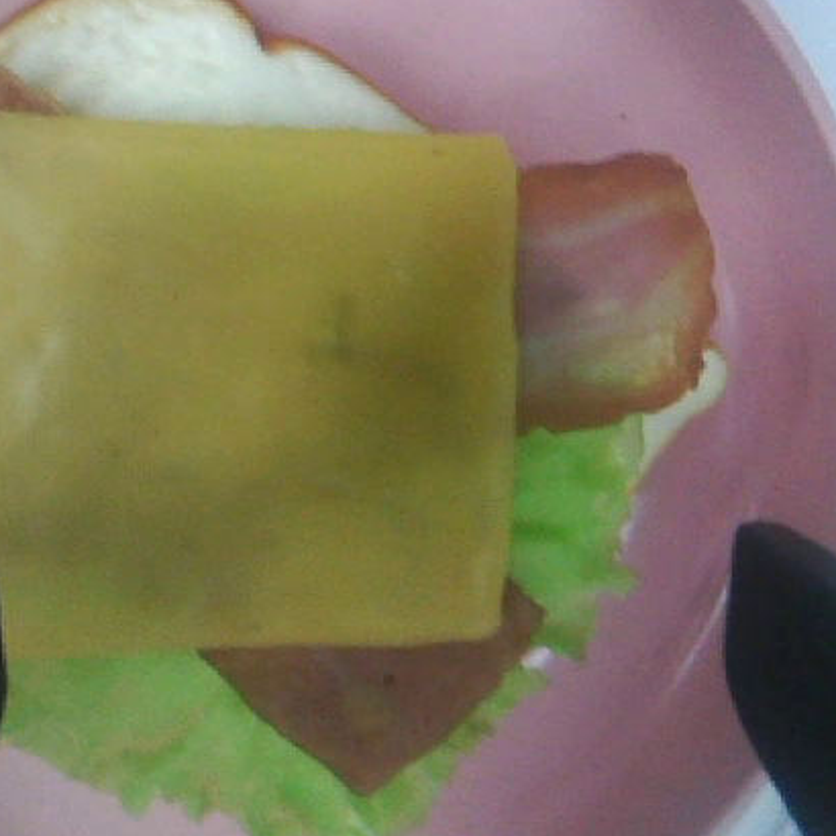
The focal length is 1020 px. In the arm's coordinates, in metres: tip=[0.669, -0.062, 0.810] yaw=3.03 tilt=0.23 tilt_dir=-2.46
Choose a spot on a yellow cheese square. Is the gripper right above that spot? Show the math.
Yellow cheese square: at (211, 372)
Spot straight below the gripper: (315, 517)
Error right in the picture ≈ -0.014 m
Error up in the picture ≈ 0.022 m
Picture right, in the arm's axes = (cos(yaw), sin(yaw)) = (cos(3.03), sin(3.03)) = (-0.994, 0.111)
Picture up, in the arm's axes = (-sin(yaw), cos(yaw)) = (-0.111, -0.994)
Move = error right × picture right + error up × picture up = -0.014 × (-0.994, 0.111) + 0.022 × (-0.111, -0.994) = (0.011, -0.023) m
Target = tip + move = (0.669, -0.062) + (0.011, -0.023) = (0.680, -0.085) m
Distance to move = √(0.011² + (-0.023)²) = 0.025 m
Lined up (within 0.02 m)? 0.025 ≥ 0.02, so no
